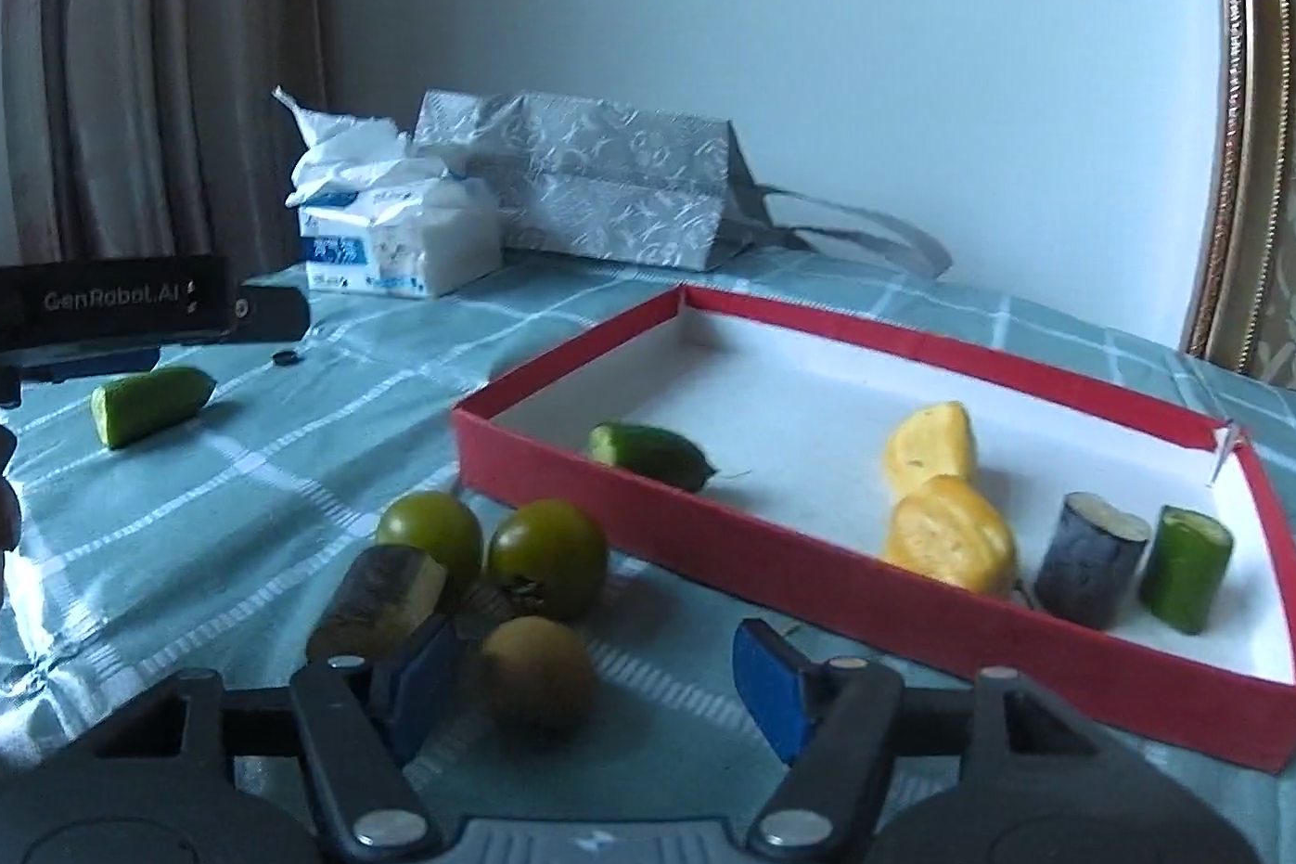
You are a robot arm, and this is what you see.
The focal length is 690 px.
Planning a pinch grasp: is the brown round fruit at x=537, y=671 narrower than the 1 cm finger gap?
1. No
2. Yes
1. No
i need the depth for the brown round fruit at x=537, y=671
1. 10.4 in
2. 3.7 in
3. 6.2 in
3. 6.2 in
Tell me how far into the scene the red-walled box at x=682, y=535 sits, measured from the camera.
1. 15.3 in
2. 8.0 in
2. 8.0 in
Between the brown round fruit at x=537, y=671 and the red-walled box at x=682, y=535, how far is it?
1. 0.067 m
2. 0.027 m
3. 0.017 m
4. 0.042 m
1. 0.067 m
